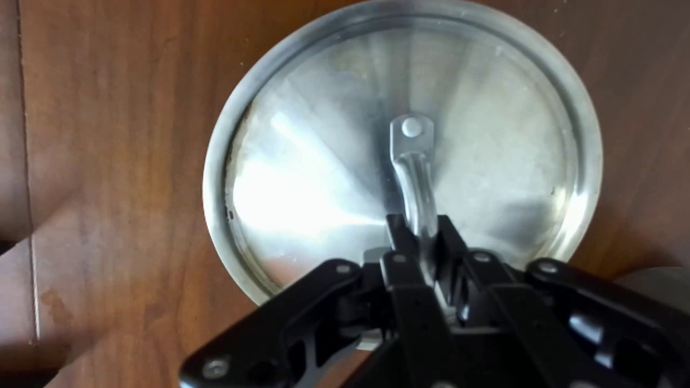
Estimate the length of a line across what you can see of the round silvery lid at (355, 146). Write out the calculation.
True size ≈ 17.4 cm
Endpoints: (204, 167), (594, 114)
Size in the image = sqrt((594 - 204)^2 + (167 - 114)^2) = 394 px
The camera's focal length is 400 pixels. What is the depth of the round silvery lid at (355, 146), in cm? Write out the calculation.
Depth = focal length * true size / size in the image = 400 * 17.4 / 394 = 17.7 cm
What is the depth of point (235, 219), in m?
0.18
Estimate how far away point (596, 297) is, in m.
0.10
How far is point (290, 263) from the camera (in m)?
0.19
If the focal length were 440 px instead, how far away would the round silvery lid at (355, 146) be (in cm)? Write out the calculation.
Depth = focal length * true size / size in the image = 440 * 17.4 / 394 = 19.4 cm
